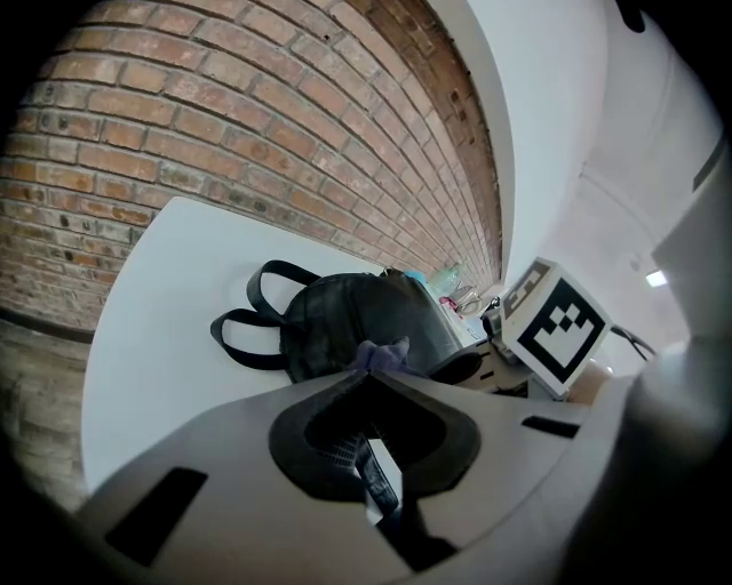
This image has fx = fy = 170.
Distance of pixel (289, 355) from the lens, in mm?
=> 189 mm
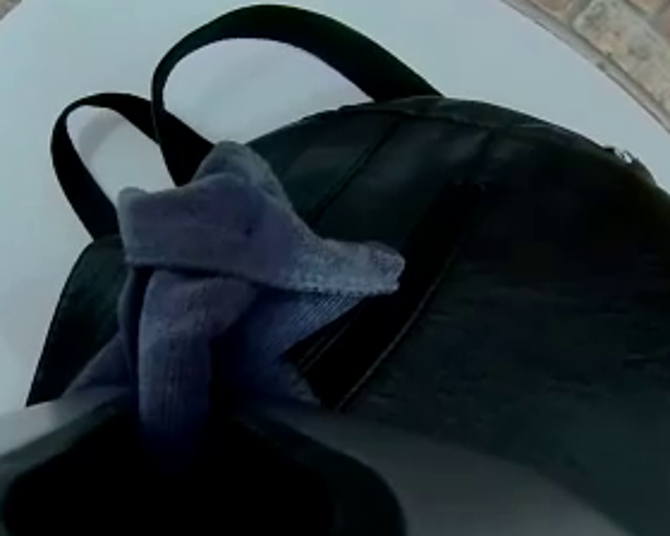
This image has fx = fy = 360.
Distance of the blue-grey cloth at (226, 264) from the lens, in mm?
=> 102 mm
